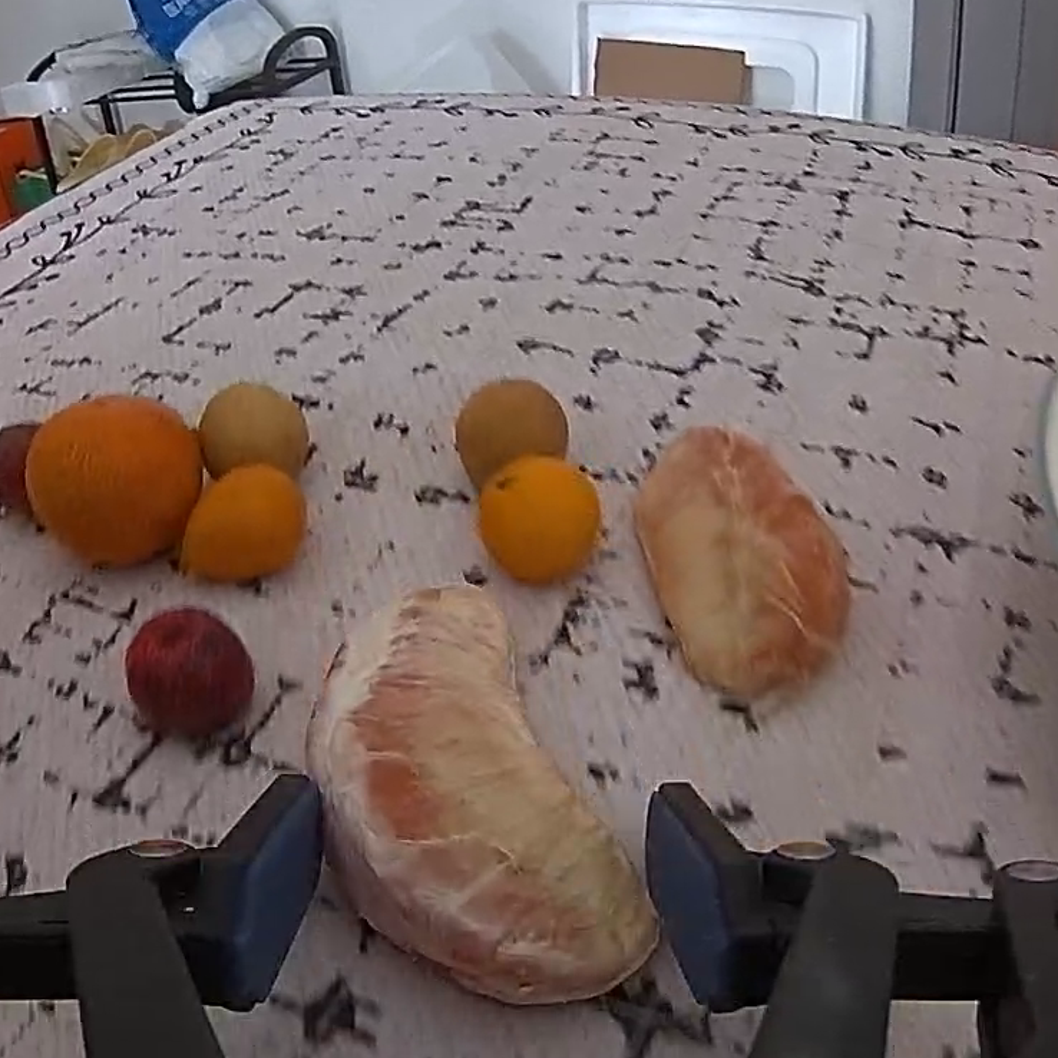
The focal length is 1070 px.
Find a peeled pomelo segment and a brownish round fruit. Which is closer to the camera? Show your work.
Peeled pomelo segment: at (470, 852), depth ≈ 12.8 cm
Brownish round fruit: at (511, 419), depth ≈ 23.3 cm
Depths: 12.8 < 23.3
Answer: peeled pomelo segment
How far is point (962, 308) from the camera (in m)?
0.284
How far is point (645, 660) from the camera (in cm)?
19.9
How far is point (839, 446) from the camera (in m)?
0.240
